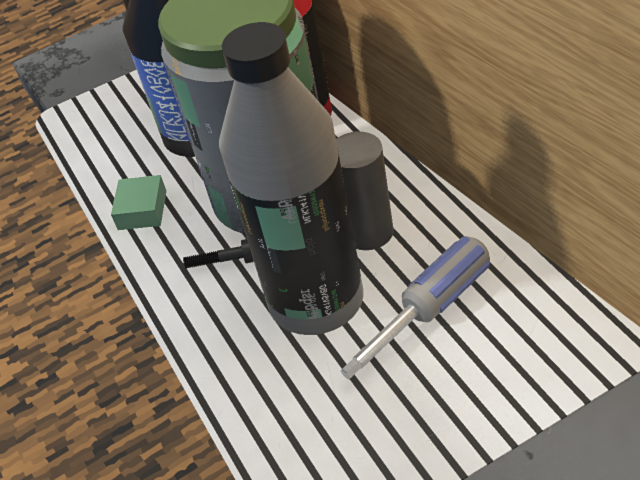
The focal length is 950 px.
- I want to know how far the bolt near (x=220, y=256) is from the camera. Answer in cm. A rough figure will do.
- 59 cm
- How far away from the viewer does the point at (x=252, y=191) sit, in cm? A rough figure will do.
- 47 cm
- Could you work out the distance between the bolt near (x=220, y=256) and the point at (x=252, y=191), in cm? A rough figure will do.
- 13 cm
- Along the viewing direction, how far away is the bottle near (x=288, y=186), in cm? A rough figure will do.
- 46 cm
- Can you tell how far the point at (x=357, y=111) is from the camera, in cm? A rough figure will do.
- 68 cm
